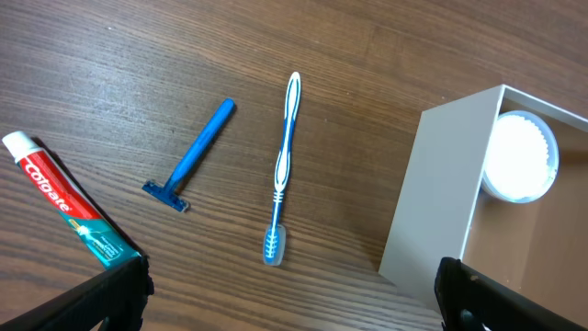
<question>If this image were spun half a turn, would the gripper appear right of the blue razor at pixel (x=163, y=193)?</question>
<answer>no</answer>
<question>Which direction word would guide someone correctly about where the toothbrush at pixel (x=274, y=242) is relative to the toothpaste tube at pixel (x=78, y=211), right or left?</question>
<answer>right</answer>
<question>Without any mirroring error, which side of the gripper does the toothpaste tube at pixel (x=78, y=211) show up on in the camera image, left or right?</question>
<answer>left</answer>
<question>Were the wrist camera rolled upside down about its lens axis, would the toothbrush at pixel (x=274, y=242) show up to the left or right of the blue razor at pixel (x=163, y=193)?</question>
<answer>left</answer>
